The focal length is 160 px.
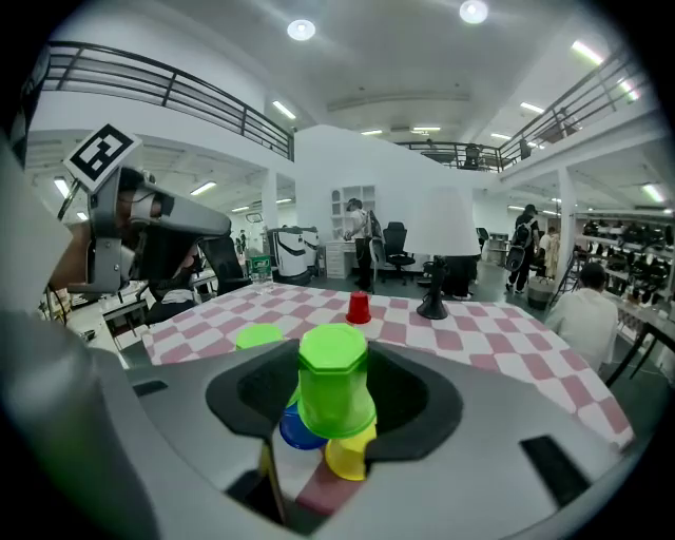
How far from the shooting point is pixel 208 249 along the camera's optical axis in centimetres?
125.5

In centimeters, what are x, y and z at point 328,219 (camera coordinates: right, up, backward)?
(-11.9, 101.1, -349.4)

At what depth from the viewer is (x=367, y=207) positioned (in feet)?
10.202

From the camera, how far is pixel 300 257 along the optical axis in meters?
2.813

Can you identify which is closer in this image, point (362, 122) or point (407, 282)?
point (407, 282)

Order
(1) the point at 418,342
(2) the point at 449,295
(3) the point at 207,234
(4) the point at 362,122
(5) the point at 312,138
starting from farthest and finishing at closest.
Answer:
(4) the point at 362,122, (5) the point at 312,138, (2) the point at 449,295, (1) the point at 418,342, (3) the point at 207,234

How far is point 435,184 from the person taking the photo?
2692 mm

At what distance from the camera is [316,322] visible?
0.439 meters

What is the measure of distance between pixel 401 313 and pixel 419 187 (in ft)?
10.707

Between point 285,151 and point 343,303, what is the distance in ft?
14.566

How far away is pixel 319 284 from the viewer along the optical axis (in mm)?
2975

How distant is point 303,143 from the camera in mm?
3379

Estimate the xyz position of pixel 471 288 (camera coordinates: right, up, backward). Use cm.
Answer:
(250.5, -42.8, -234.6)

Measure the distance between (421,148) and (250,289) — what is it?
574.1 centimetres

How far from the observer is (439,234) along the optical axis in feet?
1.091

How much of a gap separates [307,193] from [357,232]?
1957mm

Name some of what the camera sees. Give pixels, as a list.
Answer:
- inverted green cup [334, 386]
- blue cup [297, 430]
- yellow cup [354, 456]

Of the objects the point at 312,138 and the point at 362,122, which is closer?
the point at 312,138
